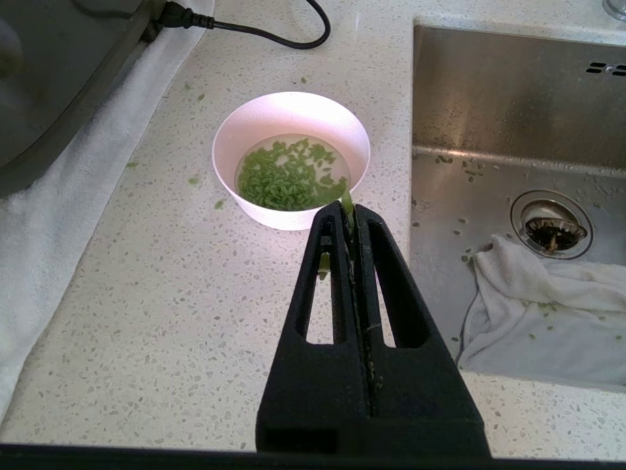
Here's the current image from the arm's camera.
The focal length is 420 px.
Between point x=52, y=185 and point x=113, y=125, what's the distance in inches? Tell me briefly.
2.9 in
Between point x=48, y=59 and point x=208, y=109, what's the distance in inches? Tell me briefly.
6.0 in
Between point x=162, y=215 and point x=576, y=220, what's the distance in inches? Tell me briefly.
22.3 in
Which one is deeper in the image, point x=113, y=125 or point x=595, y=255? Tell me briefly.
Point x=595, y=255 is further away.
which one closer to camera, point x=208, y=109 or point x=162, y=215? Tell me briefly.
Point x=162, y=215 is closer to the camera.
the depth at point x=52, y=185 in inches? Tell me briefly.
Maybe 13.8 in.
